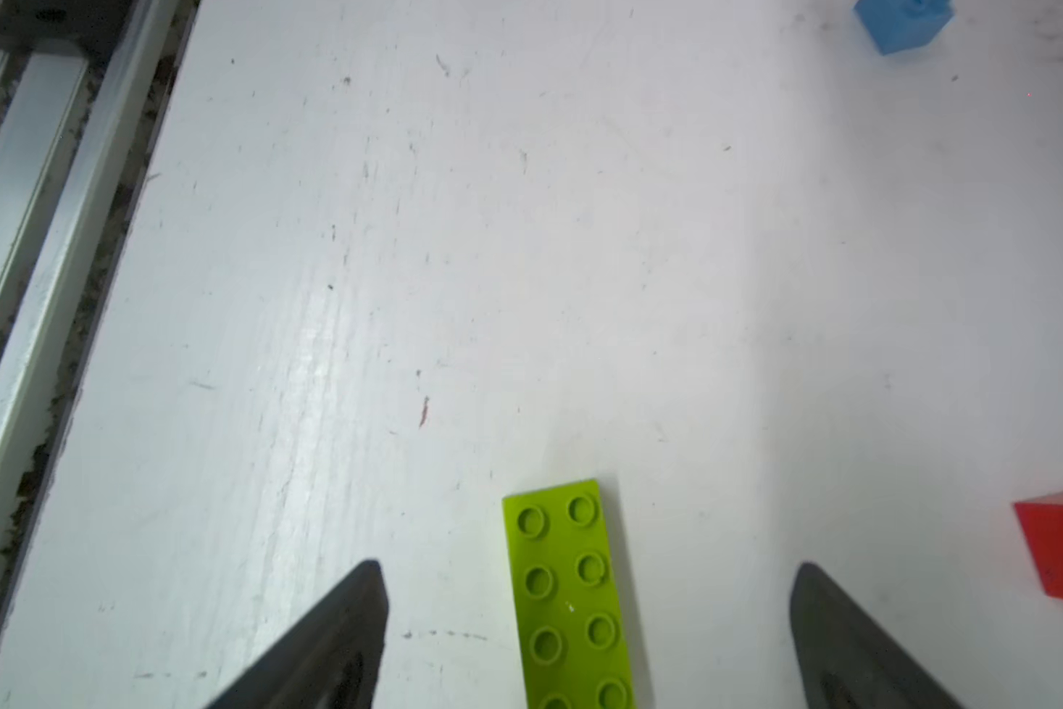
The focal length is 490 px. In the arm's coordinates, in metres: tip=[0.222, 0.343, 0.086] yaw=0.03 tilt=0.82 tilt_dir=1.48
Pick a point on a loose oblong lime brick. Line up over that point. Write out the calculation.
Loose oblong lime brick: pixel (572, 609)
Going straight down, the gripper lands at: (551, 556)
Gap right in the picture ≈ 0.007 m
Gap up in the picture ≈ -0.014 m
Picture right, in the arm's axes = (cos(yaw), sin(yaw)) = (cos(0.03), sin(0.03)) = (1.000, 0.030)
Picture up, in the arm's axes = (-sin(yaw), cos(yaw)) = (-0.030, 1.000)
Move = gap right × picture right + gap up × picture up = 0.007 × (1.000, 0.030) + (-0.014) × (-0.030, 1.000) = (0.007, -0.014) m
New position = tip + move = (0.222, 0.343) + (0.007, -0.014) = (0.229, 0.329) m
Length of the move = √(0.007² + (-0.014)²) = 0.016 m
Lined up before the move (within 0.02 m)? 0.016 < 0.02, so yes
